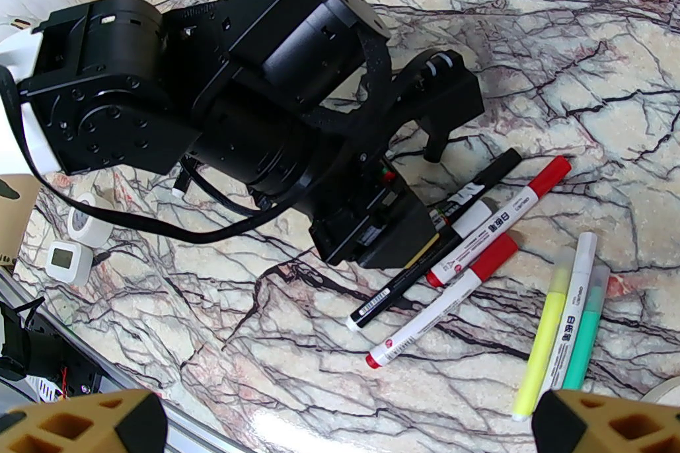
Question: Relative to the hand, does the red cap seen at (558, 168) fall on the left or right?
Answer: right

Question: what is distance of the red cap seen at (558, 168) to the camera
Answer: Approximately 12.7 inches.

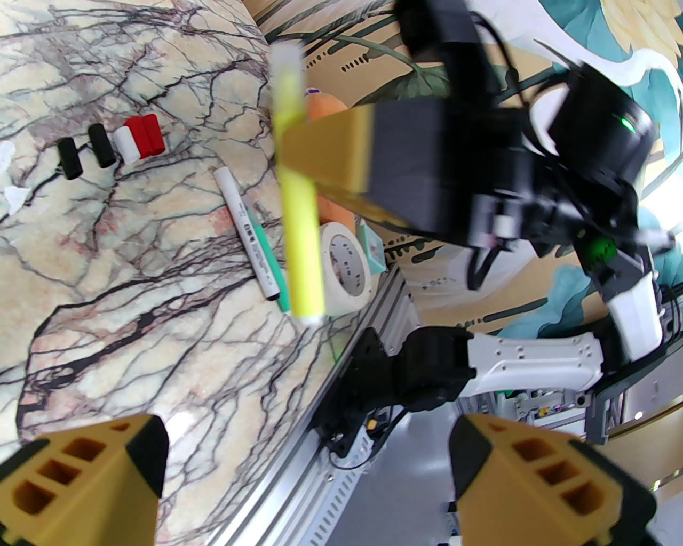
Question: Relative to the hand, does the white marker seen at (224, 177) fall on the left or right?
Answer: left

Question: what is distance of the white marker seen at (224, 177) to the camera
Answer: Approximately 13.9 inches.

